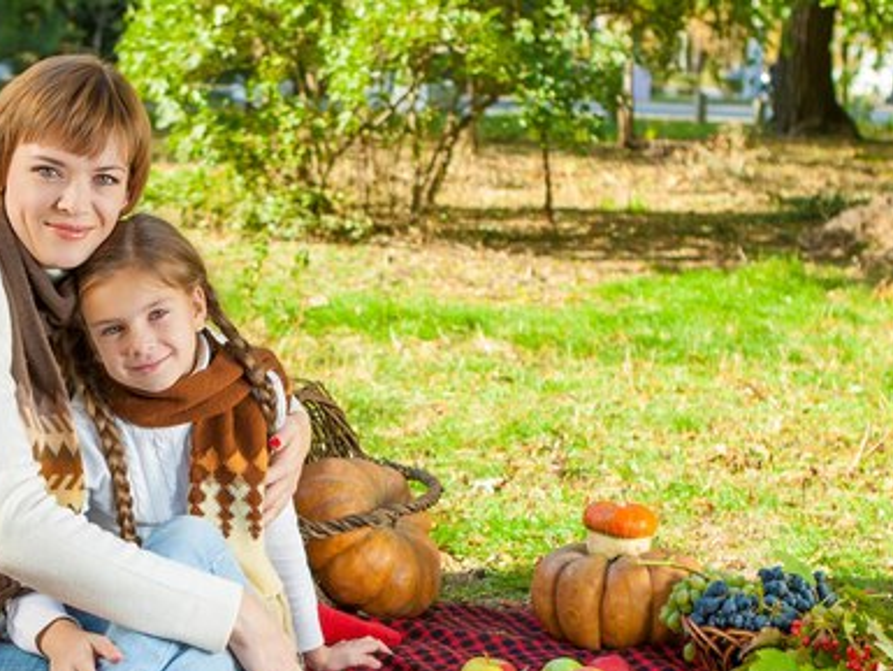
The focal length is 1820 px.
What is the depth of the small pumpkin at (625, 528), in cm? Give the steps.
Edges: (584, 525), (659, 525)
Physical span ≈ 21.2 cm
Span in pixels = 659 - 584 = 75 px
Depth = focal length * physical span / span in pixels = 1820 * 21.2 / 75 = 514.5 cm
